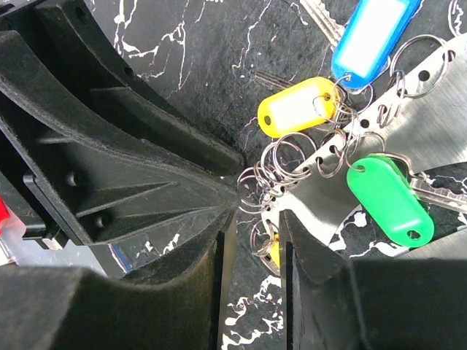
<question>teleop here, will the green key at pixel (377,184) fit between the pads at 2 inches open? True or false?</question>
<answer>True.</answer>
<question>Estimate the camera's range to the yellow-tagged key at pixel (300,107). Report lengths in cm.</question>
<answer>15.8 centimeters.</answer>
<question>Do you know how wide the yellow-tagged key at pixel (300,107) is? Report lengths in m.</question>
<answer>It's about 0.022 meters across.</answer>
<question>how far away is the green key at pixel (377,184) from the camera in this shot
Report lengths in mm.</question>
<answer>The green key at pixel (377,184) sits about 140 millimeters away.</answer>
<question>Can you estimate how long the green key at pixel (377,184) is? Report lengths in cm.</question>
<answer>Best guess, 4.7 centimeters.</answer>
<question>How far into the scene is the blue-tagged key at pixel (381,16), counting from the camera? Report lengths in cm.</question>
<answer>12.5 centimeters.</answer>
